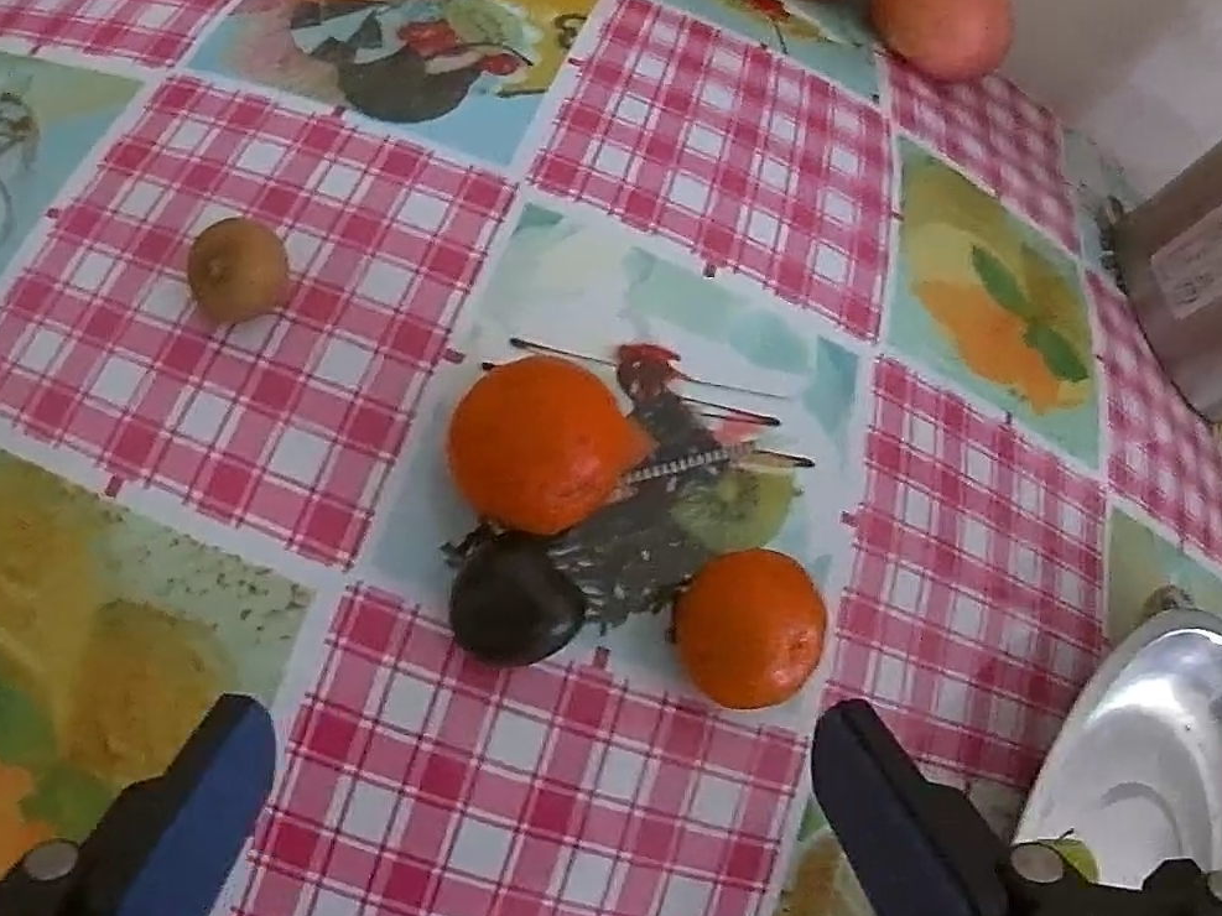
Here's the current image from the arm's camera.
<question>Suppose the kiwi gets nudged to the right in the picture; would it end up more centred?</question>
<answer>yes</answer>
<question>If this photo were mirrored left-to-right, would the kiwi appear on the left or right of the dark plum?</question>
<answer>right</answer>
